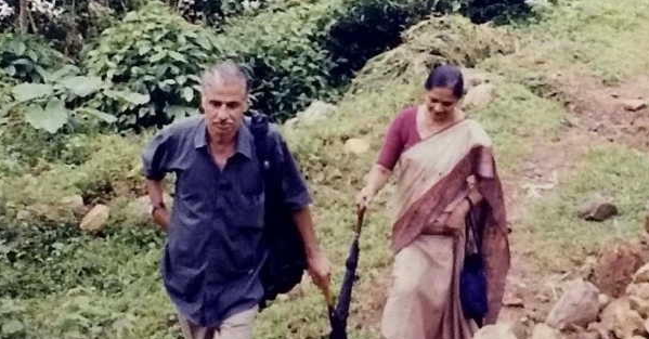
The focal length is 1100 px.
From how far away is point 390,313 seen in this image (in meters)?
4.31

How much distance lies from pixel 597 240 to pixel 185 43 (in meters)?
4.00

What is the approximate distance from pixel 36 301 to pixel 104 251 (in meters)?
0.74

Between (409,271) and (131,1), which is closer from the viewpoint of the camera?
(409,271)

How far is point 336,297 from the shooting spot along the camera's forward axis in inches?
215

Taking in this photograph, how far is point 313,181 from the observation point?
23.5 feet

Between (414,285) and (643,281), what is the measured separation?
1078 mm

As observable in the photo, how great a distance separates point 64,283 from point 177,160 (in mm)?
2621

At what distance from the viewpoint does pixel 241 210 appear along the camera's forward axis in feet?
11.6

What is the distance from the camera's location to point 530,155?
7293 mm

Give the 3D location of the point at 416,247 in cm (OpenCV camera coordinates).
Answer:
(35, 30, 418)

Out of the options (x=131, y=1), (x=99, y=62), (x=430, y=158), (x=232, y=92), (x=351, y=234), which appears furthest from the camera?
(x=131, y=1)

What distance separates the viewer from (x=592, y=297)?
4525 mm

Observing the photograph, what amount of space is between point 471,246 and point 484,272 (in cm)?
12

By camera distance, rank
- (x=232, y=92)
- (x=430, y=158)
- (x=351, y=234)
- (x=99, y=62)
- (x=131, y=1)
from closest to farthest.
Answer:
1. (x=232, y=92)
2. (x=430, y=158)
3. (x=351, y=234)
4. (x=99, y=62)
5. (x=131, y=1)

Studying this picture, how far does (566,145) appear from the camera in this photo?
295 inches

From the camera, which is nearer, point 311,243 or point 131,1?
point 311,243

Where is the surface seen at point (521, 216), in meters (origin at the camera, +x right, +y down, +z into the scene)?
(1.14, 0.27, 6.35)

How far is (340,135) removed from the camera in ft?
25.3

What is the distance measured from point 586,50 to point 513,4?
1954mm

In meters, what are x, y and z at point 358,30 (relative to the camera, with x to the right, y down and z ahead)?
(0.33, -1.38, 10.89)

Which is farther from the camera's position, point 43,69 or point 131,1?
point 131,1

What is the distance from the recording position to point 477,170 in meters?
4.07
